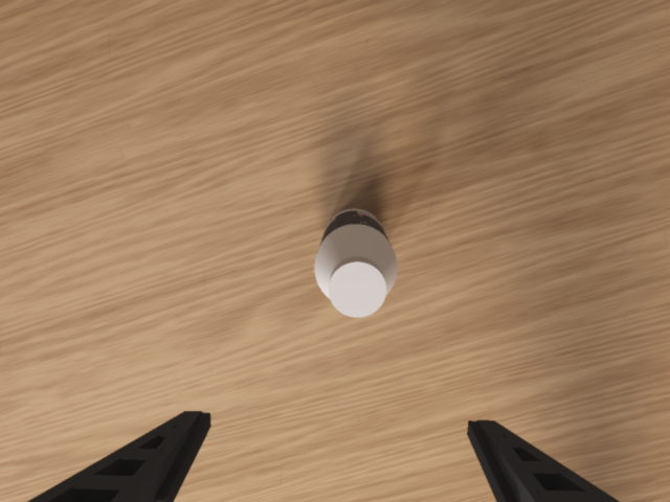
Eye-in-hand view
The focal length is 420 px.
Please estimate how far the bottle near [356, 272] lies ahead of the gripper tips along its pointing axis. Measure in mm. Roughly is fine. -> 112
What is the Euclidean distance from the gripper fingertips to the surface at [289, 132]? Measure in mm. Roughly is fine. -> 277
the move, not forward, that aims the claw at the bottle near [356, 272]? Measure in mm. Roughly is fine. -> 7 to the right, 10 up
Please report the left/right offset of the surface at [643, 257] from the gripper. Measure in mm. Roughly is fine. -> 254 to the right
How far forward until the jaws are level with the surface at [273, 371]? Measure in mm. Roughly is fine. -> 258
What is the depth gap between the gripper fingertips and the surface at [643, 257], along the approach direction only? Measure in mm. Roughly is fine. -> 256
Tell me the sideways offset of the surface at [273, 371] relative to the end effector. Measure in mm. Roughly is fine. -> 63 to the left
